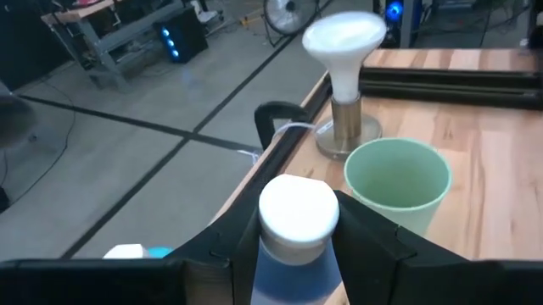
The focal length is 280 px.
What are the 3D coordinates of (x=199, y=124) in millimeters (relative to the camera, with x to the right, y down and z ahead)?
(-583, -241, 2182)

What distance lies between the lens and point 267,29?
121.72 inches

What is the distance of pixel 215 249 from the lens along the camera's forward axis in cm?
6.1

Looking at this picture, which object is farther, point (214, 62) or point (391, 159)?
point (214, 62)

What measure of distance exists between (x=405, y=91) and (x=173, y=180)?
158.9cm

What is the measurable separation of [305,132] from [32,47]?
458.4 cm

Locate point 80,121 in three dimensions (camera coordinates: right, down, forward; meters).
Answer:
(-1.943, -0.339, 2.738)

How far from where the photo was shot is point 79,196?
1.876 m

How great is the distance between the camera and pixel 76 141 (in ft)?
8.070

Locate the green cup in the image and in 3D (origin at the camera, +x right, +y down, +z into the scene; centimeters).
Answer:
(398, 181), at (12.2, 2.6, 26.7)

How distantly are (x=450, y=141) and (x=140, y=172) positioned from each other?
1937mm

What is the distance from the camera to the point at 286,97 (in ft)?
7.209

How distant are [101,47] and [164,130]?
4.175 ft

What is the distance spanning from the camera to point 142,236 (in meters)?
1.485

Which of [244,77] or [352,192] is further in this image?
[244,77]

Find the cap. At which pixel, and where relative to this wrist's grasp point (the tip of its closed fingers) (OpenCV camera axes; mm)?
(297, 207), offset (-2, -2, -21)

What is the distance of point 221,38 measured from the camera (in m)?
3.564

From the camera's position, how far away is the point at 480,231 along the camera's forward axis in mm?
277
